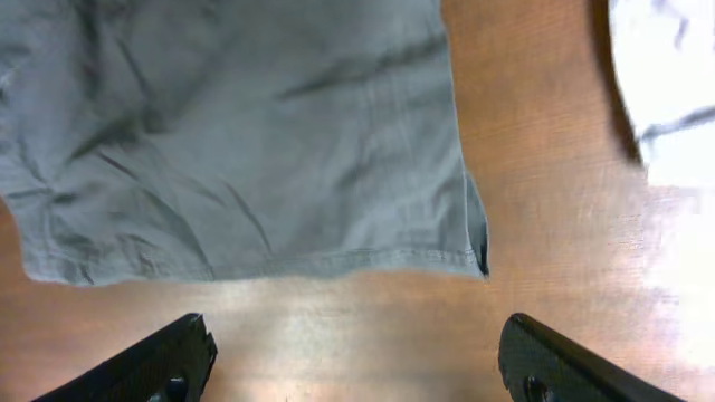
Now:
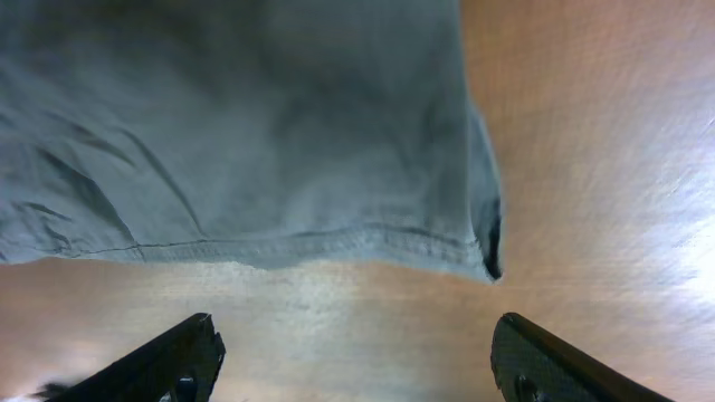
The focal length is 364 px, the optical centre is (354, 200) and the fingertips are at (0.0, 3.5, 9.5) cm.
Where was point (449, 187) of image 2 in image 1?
[455, 216]
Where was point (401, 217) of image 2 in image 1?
[424, 237]
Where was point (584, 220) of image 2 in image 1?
[539, 238]
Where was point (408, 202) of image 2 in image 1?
[428, 228]
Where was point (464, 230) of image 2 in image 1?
[464, 243]
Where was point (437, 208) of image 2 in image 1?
[447, 230]
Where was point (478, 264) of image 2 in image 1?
[474, 265]
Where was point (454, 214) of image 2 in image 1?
[458, 234]
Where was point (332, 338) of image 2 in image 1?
[366, 335]
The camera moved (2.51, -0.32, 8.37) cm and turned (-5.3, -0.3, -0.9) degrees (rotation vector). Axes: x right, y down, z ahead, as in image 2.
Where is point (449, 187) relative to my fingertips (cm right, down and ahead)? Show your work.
Same point in image 1: (455, 216)
Lens distortion: small
Without the rotation = (455, 216) rotated by (5.3, 0.3, 0.9) degrees = (457, 184)
Parallax in x = 457 - 449 = 8 px, too small to triangulate
Estimated depth ≈ 14.7 cm
Right of the camera = (x - centre x) × depth / focal length = (449 - 354) × 14.7 / 364 = 3.8 cm
Down from the camera = (y - centre y) × depth / focal length = (187 - 200) × 14.7 / 364 = -0.5 cm
Offset = (right, down, depth) - fingertips = (3.8, -0.5, 14.7) - (0.0, 3.5, 9.5) = (3.8, -4.0, 5.2) cm
If I closed now, would that point be between the fingertips? no
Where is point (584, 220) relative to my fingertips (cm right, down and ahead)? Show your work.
Same point in image 1: (539, 238)
Lens distortion: small
Without the rotation = (539, 238) rotated by (5.3, 0.3, 0.9) degrees = (540, 207)
Parallax in x = 540 - 584 = -44 px
Pixels from centre = 540 - 354 = 186 px
Depth = (focal length × move right - pixels from centre × move ahead) / parallax = (364 × 2.51 - 186 × 8.37) / (-44) = (913.64 - 1556.82) / (-44) = -643.18 / (-44) = 14.6 cm
Right of the camera = (x - centre x) × depth / focal length = (584 - 354) × 14.6 / 364 = 9.2 cm
Down from the camera = (y - centre y) × depth / focal length = (220 - 200) × 14.6 / 364 = 0.8 cm
Offset = (right, down, depth) - fingertips = (9.2, 0.8, 14.6) - (0.0, 3.5, 9.5) = (9.2, -2.7, 5.1) cm
If I closed now, would that point be between the fingertips? no
